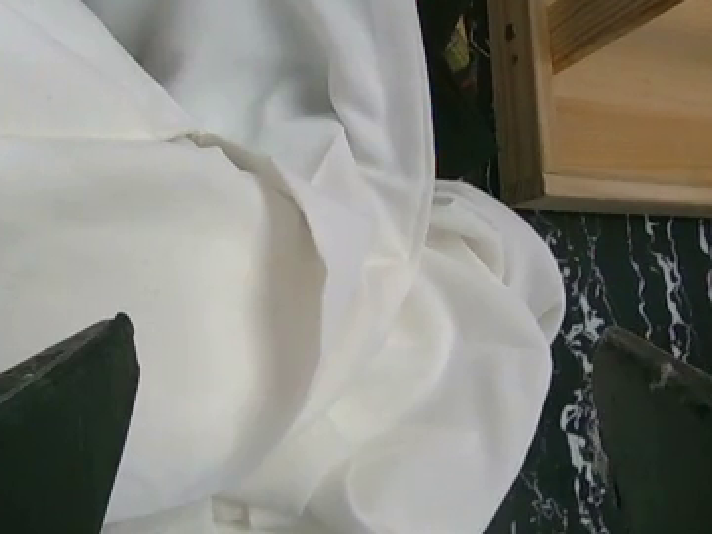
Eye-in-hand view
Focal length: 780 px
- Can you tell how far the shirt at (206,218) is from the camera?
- Roughly 0.245m
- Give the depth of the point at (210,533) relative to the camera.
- Roughly 0.252m
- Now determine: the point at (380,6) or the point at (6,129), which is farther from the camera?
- The point at (380,6)
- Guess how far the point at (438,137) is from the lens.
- Roughly 0.340m
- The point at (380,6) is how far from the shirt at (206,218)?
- Roughly 0.115m
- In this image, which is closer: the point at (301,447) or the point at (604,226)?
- The point at (301,447)
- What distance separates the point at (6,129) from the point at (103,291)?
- Roughly 0.051m
